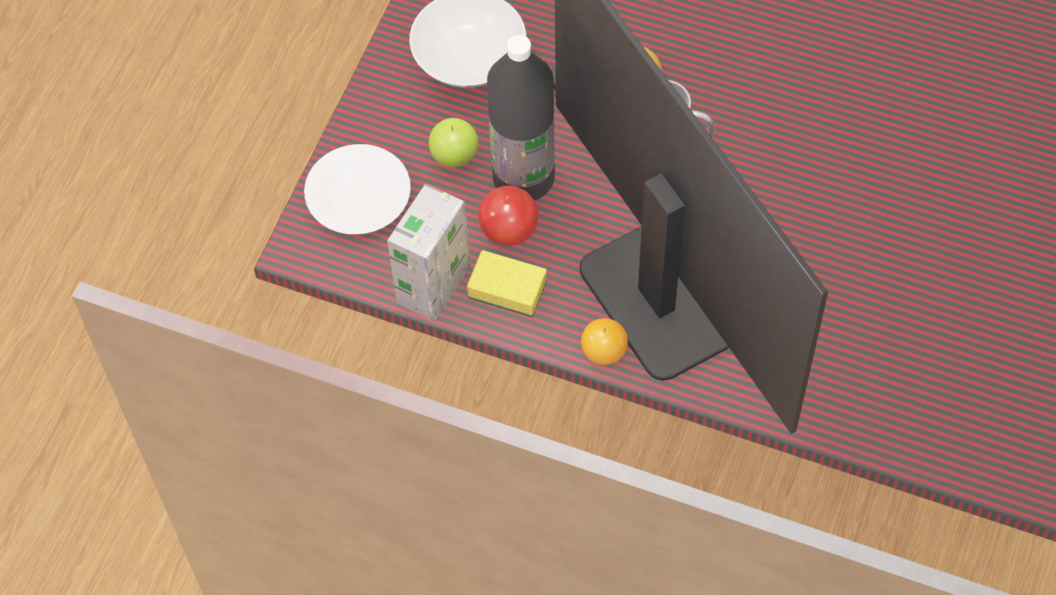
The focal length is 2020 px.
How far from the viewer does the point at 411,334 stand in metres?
3.74

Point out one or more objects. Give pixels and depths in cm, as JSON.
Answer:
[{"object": "plate", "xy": [357, 189], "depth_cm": 284.1}, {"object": "box", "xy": [429, 251], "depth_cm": 259.7}]

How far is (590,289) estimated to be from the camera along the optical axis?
2754 mm

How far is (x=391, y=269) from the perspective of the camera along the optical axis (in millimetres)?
2672

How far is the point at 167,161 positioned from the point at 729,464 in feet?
4.10

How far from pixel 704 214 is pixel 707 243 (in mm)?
53

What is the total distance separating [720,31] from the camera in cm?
296.9

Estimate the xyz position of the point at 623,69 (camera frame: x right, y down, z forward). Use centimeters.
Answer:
(11.7, -28.0, 247.1)

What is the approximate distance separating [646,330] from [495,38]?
53.2cm

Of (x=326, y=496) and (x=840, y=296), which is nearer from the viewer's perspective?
(x=326, y=496)

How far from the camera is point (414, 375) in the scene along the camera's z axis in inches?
145.48

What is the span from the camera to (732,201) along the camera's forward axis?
234.5cm

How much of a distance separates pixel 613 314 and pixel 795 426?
0.33m

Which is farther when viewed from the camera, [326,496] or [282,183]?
[282,183]

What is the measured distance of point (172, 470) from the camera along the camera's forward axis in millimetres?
2626

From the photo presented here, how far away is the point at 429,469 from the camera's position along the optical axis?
2297 millimetres

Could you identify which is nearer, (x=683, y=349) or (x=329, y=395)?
(x=329, y=395)

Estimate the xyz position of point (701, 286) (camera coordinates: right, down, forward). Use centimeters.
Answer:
(22.2, -1.4, 259.0)
